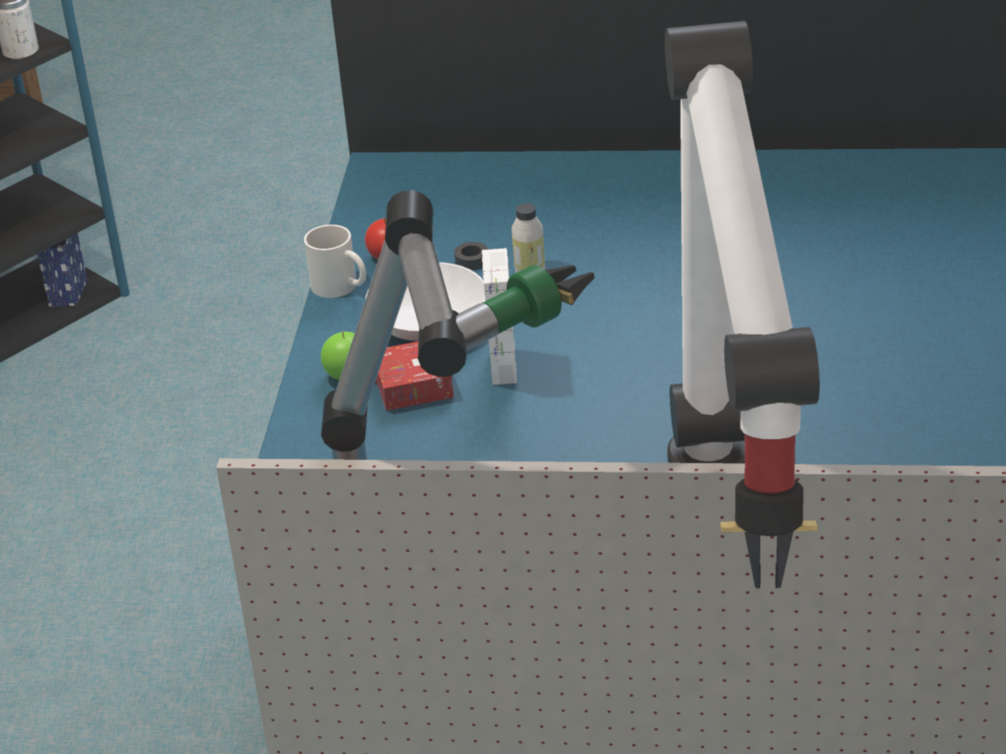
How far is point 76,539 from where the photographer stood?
444.3 centimetres

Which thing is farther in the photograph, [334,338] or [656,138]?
[656,138]

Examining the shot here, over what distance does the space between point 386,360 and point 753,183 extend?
0.88m

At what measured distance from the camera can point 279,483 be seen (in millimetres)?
3025

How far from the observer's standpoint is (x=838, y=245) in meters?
3.55

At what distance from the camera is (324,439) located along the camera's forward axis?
9.919 feet

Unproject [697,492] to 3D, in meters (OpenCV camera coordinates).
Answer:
(0.252, 0.150, 2.961)

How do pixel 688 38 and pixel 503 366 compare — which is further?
pixel 503 366

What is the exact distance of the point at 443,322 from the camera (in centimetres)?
279.1

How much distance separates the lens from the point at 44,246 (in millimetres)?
4918

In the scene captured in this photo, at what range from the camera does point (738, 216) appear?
8.396 feet

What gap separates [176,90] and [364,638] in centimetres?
302.2

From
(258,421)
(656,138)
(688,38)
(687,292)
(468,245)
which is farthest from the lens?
(258,421)

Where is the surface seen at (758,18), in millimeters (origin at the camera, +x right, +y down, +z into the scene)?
(414, -582, 3700)

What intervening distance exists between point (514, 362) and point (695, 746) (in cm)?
60.5

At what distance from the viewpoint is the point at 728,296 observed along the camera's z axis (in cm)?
254.5

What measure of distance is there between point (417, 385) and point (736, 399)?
2.866 feet

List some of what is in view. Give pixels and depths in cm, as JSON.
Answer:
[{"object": "mug", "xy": [332, 261], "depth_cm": 349.2}]
